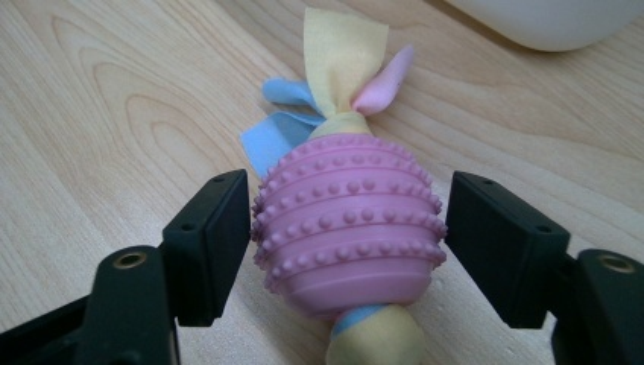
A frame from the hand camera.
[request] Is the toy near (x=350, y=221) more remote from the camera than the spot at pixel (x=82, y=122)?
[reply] no
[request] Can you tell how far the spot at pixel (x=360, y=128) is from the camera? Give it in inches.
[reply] 4.1
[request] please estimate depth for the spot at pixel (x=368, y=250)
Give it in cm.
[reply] 7.3
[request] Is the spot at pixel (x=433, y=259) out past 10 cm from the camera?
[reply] no
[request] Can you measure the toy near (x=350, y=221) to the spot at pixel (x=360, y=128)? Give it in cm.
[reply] 4.0
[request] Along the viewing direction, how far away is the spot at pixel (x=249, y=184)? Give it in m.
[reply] 0.139
